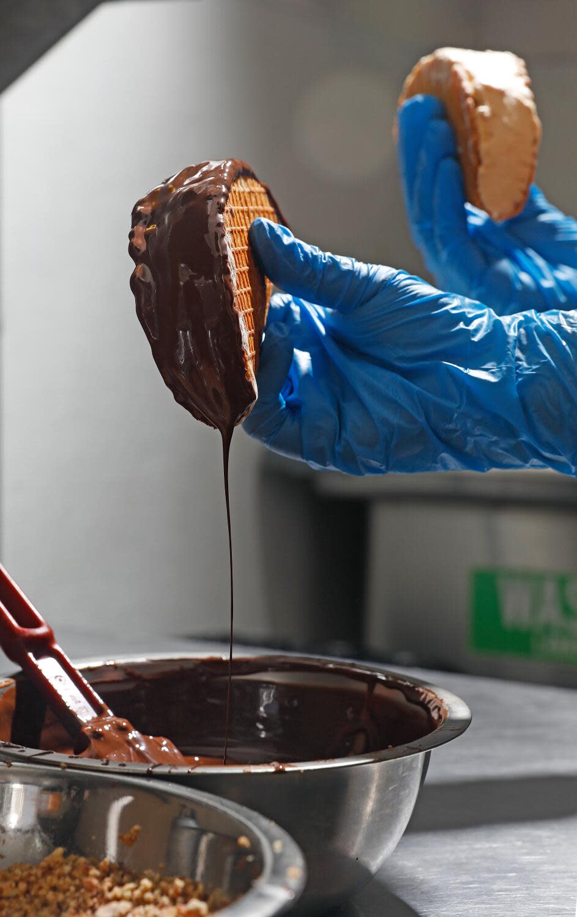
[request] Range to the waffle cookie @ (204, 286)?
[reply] 69.0cm
